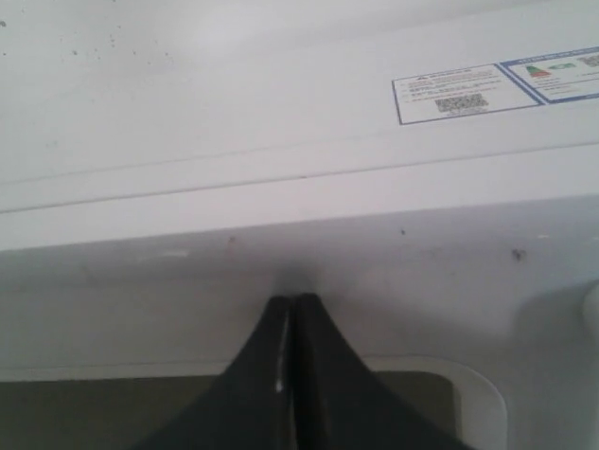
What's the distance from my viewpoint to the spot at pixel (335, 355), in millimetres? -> Roughly 88 millimetres.
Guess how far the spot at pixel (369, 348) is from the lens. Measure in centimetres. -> Roughly 12.7 centimetres.
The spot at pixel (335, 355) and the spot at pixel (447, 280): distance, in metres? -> Roughly 0.039 metres.
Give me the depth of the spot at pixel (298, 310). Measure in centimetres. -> Roughly 10.9 centimetres.
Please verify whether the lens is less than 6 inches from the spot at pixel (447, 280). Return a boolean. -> True
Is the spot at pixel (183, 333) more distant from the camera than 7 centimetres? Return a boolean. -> True
